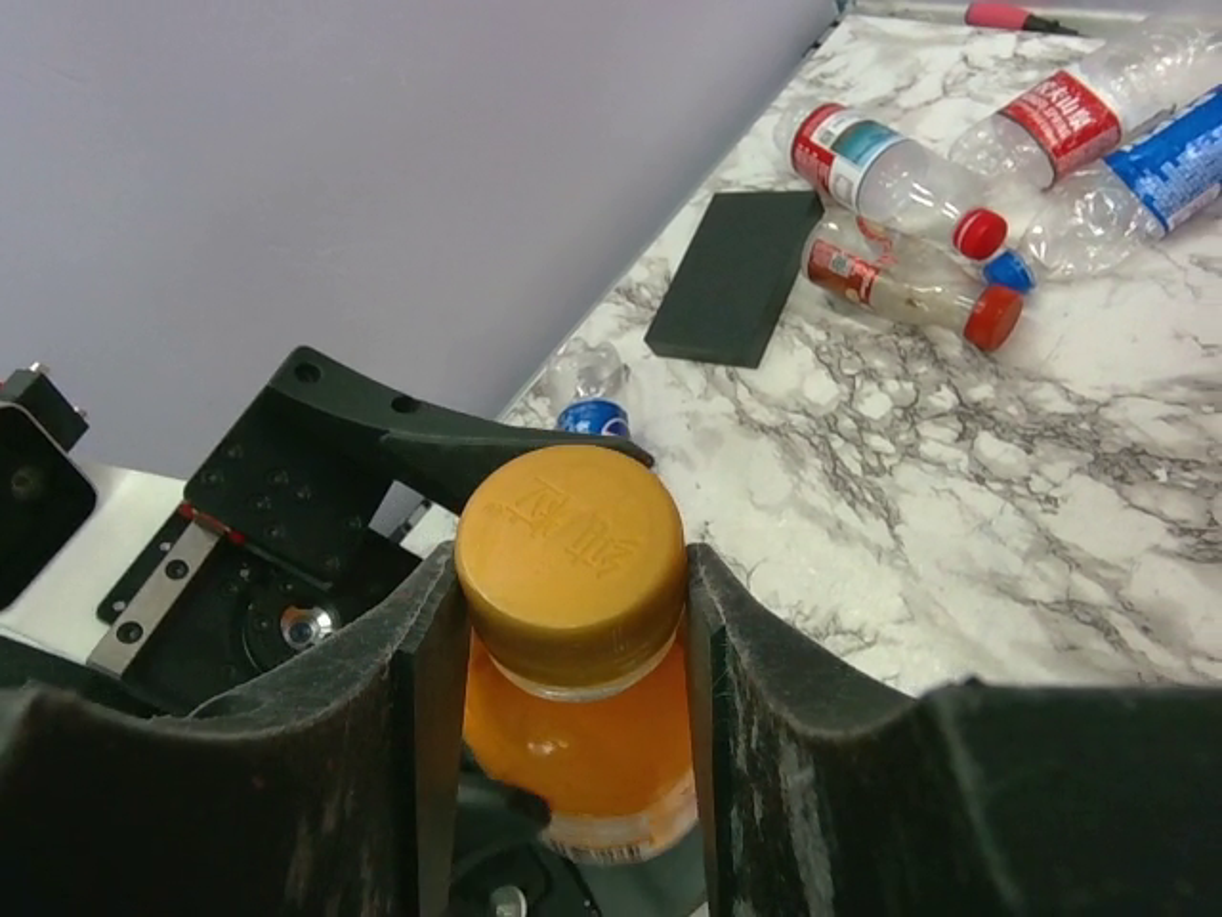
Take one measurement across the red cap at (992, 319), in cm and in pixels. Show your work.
True size ≈ 3.9 cm
Edge pixels: (979, 346), (1008, 288)
Size in pixels = √((1008 − 979)² + (346 − 288)²) = 65 px
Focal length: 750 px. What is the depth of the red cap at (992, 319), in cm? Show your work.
Depth = focal length × true size / size in pixels = 750 × 3.9 / 65 = 45.0 cm
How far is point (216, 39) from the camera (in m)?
0.48
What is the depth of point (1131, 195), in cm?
46.3
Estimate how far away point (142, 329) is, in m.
0.54
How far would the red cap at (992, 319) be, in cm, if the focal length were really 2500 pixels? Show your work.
Depth = focal length × true size / size in pixels = 2500 × 3.9 / 65 = 150.0 cm
